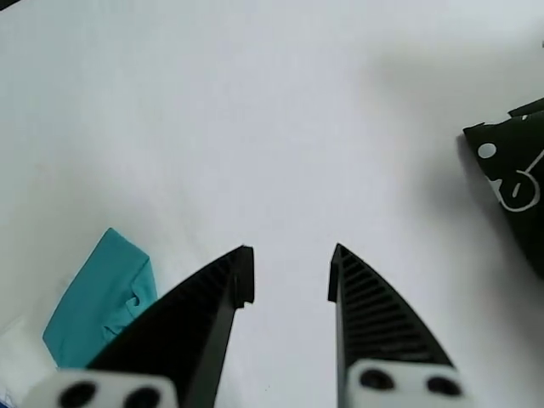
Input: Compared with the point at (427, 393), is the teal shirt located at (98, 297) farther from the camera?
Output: yes
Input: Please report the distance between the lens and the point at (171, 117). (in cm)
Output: 30.6 cm
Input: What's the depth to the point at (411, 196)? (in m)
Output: 0.276 m
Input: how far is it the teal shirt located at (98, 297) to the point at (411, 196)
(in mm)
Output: 256 mm
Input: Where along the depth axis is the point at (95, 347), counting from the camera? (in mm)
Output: 314 mm
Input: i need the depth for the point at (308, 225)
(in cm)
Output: 28.9 cm
